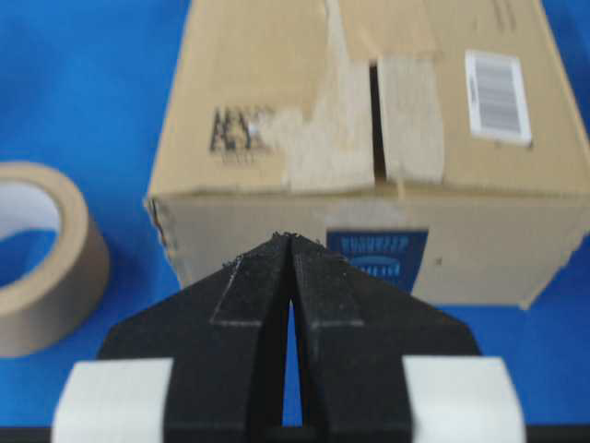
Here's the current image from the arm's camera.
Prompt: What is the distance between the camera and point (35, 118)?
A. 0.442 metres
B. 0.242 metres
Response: A

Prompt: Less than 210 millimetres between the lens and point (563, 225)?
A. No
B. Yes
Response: A

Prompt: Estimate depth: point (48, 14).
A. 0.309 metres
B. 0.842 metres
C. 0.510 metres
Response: C

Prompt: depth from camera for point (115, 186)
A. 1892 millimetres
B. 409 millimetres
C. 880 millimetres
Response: B

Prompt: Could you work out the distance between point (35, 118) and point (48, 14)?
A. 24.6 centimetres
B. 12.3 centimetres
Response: B

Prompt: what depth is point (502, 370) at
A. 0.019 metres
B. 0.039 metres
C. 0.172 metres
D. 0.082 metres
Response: D

